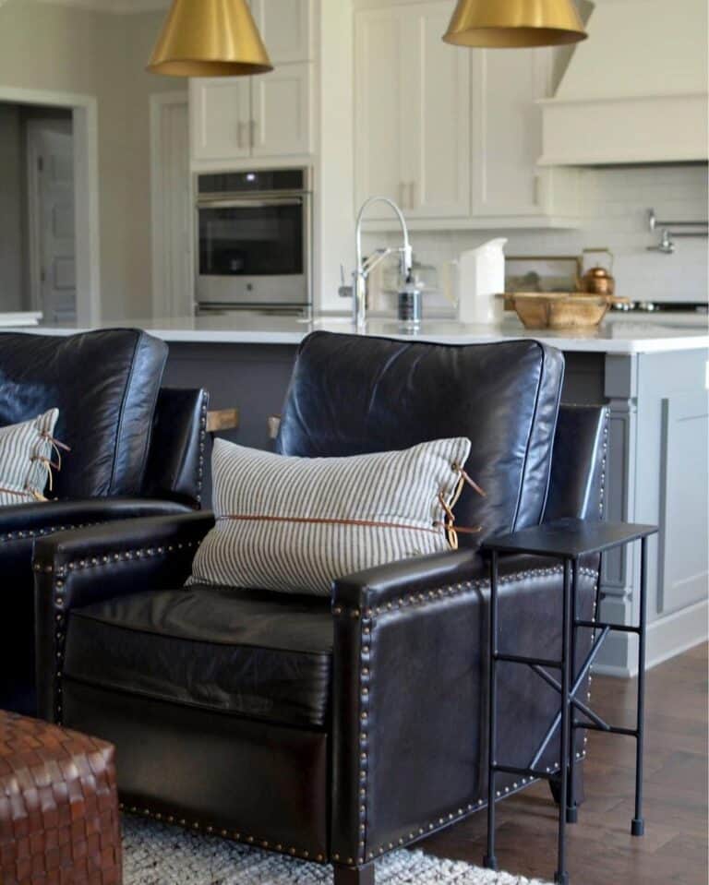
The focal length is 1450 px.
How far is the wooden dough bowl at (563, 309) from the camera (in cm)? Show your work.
Endpoints: (505, 297), (623, 300)
Real size ≈ 36.0 cm
Apparent size = √((623 − 505)² + (300 − 297)²) = 118 px
Depth = focal length × real size / apparent size = 1450 × 36.0 / 118 = 442.4 cm
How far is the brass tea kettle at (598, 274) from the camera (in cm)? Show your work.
Endpoints: (598, 247), (598, 294)
Real size ≈ 22.5 cm
Apparent size = 294 − 247 = 47 px
Depth = focal length × real size / apparent size = 1450 × 22.5 / 47 = 694.1 cm
